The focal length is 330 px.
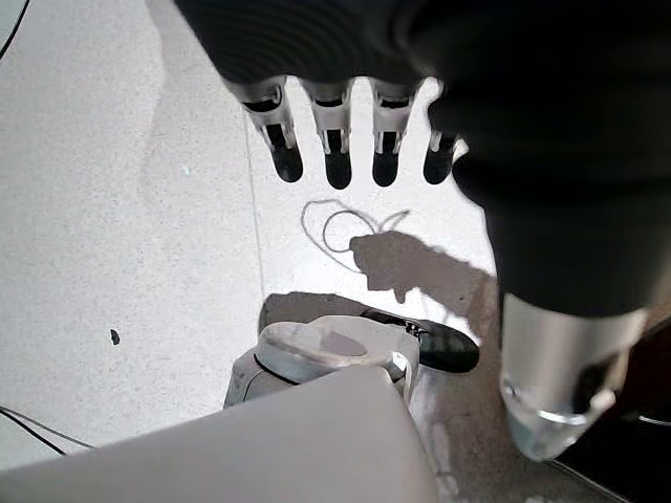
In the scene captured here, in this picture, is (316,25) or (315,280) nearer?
(316,25)

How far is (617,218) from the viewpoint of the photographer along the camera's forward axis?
84mm

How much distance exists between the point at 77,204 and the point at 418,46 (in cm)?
69.5

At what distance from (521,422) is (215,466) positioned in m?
0.150

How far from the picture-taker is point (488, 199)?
7.8 cm

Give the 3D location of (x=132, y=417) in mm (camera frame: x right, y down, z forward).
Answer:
(-340, 239, 533)

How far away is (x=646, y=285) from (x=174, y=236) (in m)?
0.590

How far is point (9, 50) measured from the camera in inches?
23.85

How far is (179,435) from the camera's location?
13.3cm

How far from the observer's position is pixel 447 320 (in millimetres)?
521

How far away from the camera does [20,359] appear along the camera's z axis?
1.815 ft

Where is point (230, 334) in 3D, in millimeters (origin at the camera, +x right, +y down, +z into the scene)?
(-183, 105, 534)

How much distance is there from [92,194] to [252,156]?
0.284 meters

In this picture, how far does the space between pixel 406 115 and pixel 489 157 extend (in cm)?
9.6

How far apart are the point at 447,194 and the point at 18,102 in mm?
791

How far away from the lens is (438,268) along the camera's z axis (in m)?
0.530

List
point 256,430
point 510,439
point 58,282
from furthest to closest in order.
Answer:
1. point 58,282
2. point 510,439
3. point 256,430

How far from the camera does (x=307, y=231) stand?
545 mm

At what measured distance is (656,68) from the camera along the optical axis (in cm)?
6.3

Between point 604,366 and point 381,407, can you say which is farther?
point 381,407

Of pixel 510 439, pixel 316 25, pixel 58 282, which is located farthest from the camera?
pixel 58 282

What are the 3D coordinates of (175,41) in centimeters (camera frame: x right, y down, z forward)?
(-29.7, -40.8, 58.5)
